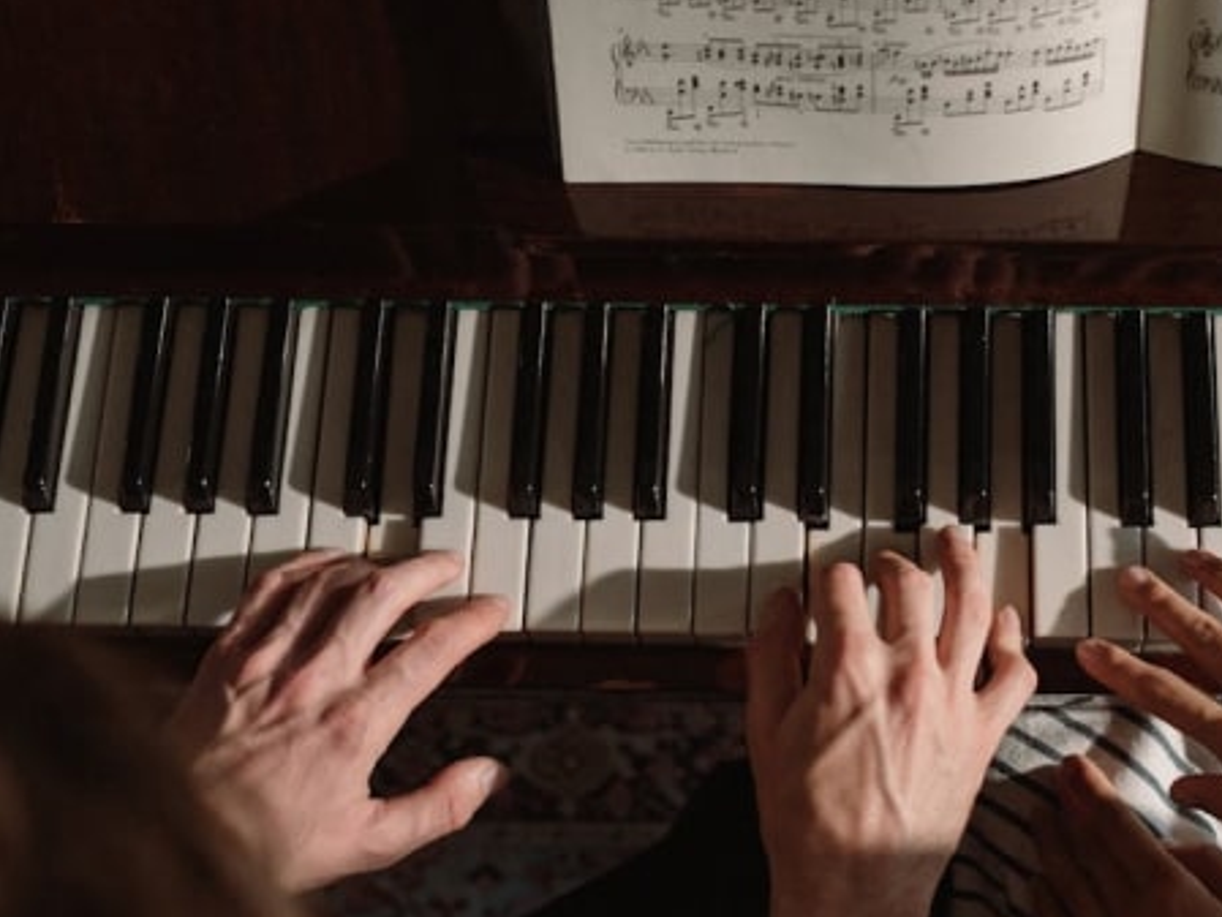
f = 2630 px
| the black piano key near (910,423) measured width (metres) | 0.012 |
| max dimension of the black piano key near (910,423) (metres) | 0.091 |
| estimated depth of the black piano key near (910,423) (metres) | 1.081 |
